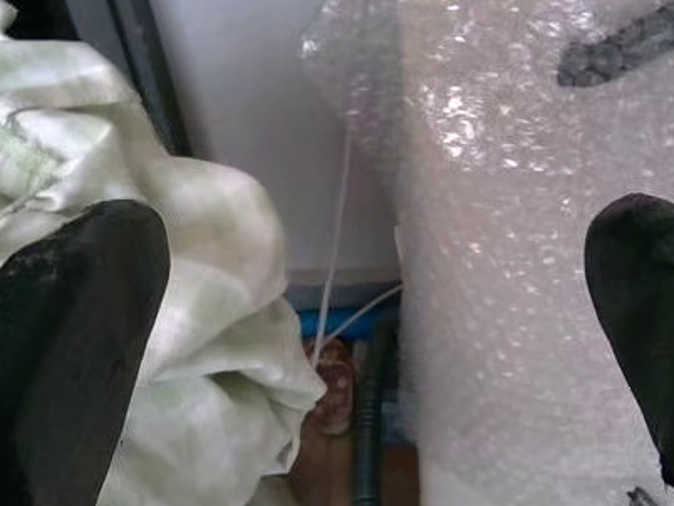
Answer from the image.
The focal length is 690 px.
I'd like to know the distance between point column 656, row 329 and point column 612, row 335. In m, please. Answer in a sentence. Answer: The distance of point column 656, row 329 from point column 612, row 335 is about 0.016 m.
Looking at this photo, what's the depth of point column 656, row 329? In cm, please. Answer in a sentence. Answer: The estimated depth of point column 656, row 329 from the camera is 8.4 cm.
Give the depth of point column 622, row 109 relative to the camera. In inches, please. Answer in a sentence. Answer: Measured from the camera, point column 622, row 109 is 9.5 in away.
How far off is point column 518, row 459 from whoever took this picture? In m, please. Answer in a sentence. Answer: Relative to the camera, point column 518, row 459 sits at a depth of 0.367 m.
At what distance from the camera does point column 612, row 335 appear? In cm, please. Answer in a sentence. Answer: The range from the camera to point column 612, row 335 is 9.9 cm.
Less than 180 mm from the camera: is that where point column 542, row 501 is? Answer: No
